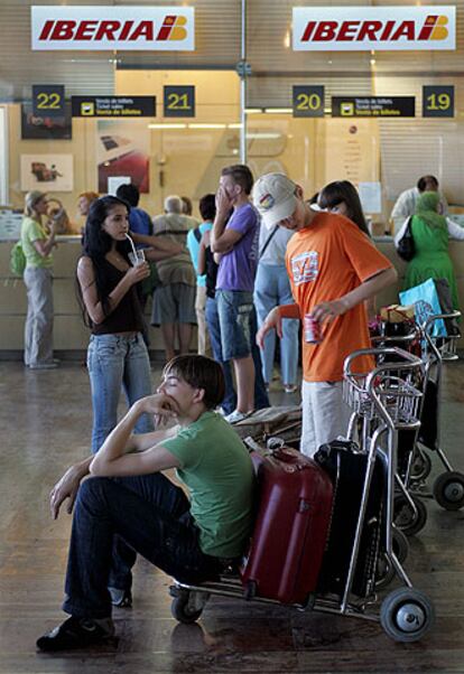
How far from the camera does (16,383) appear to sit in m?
10.1

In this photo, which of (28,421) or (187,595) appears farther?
(28,421)

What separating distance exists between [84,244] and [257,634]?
7.14ft

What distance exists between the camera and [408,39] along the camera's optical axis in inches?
479

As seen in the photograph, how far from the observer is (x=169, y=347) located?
10.8 meters

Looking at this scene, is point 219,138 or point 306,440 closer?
point 306,440

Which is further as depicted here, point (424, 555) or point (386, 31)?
point (386, 31)

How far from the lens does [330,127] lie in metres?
12.5

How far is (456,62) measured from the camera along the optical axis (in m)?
12.3

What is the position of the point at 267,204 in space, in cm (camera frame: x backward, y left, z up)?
(-459, -14, 51)

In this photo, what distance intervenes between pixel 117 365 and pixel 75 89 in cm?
725

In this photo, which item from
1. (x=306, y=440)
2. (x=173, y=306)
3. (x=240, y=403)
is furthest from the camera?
(x=173, y=306)

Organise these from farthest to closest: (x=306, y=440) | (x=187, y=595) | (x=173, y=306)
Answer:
(x=173, y=306) > (x=306, y=440) > (x=187, y=595)

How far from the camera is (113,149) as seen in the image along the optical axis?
12.6 meters

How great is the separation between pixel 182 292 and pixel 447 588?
641 centimetres

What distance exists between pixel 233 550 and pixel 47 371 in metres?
7.12

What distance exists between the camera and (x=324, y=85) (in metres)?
12.2

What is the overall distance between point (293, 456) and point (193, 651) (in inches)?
28.6

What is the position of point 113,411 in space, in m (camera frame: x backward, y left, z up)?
(-5.54, 0.55, -0.34)

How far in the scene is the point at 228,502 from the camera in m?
3.95

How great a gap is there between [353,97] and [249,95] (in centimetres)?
107

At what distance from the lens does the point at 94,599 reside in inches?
155

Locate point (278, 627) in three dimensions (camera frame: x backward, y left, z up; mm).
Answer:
(-4180, -162, -1015)
